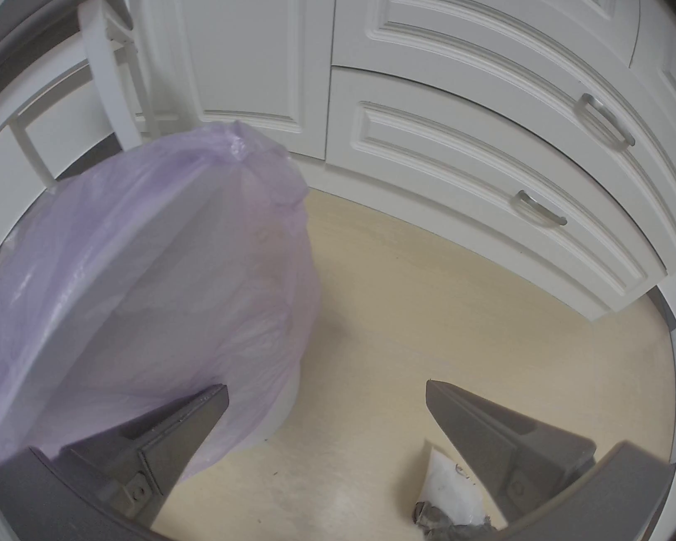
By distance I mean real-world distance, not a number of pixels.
So how far is point x=428, y=196 from point x=282, y=440? Answer: 17.7 inches.
Need depth of point x=333, y=347 from the camera. Answer: 11.7 inches.
Based on this photo, what's the distance between point x=483, y=416 and point x=364, y=324? Answer: 10.6 inches.
Which is closer: point x=417, y=214, point x=282, y=440? Answer: Point x=282, y=440.
Point x=483, y=416 or point x=428, y=196, farther from camera? Answer: Point x=428, y=196.
What depth does the camera see point x=514, y=213 at? Answer: 12.4 inches.
camera to point x=364, y=324 distance pls Answer: 12.7 inches.
